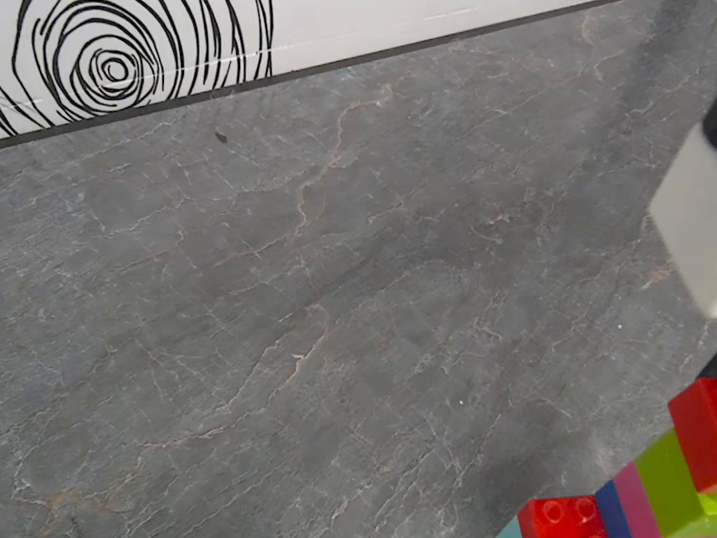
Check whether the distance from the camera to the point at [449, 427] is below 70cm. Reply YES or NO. YES
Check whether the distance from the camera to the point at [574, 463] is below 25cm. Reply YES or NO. NO
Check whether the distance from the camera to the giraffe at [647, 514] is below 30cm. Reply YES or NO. YES
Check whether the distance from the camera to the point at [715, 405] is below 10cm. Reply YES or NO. NO
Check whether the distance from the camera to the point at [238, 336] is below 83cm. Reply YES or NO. YES
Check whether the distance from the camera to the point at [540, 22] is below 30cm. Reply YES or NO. NO
